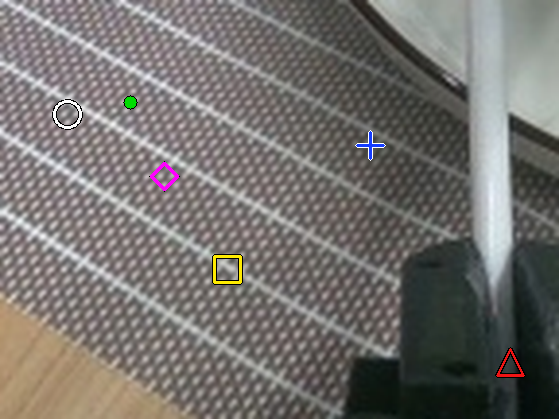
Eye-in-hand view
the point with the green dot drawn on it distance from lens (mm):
173
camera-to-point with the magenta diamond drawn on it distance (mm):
163
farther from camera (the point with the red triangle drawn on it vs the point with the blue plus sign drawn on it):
point with the blue plus sign drawn on it
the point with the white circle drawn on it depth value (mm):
173
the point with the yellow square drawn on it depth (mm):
150
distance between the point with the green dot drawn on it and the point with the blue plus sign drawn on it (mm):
48
